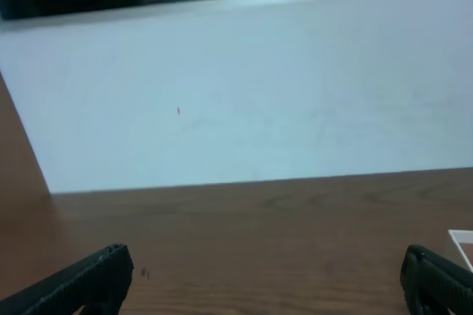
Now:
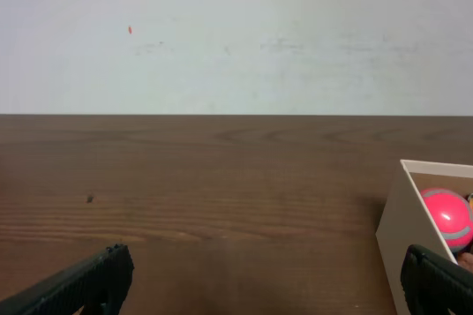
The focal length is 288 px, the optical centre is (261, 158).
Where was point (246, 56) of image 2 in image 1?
[283, 127]
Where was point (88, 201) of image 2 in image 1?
[142, 275]
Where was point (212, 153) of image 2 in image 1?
[256, 222]
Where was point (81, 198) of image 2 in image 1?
[138, 273]
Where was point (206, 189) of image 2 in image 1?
[253, 261]
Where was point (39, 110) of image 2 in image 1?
[102, 187]
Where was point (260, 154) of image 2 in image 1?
[303, 221]
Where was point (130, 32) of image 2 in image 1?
[178, 111]
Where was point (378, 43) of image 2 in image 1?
[410, 103]
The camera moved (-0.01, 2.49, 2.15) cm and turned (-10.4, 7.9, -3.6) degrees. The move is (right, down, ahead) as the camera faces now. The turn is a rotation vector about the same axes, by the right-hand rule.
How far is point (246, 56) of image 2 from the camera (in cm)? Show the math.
In image 1: (283, 127)
Lens distortion: small
With the camera's turn undone = (283, 127) rotated by (10.4, -7.9, 3.6) degrees = (247, 73)
Shift in y = 73 - 56 = 17 px
Pixels from centre = 73 - 158 = -85 px
Depth = (focal length * move down - pixels from centre * move ahead) / shift = (288 * 2.49 - (-85) * 2.15) / 17 = (717.12 - (-182.75)) / 17 = 899.87 / 17 = 52.9 cm
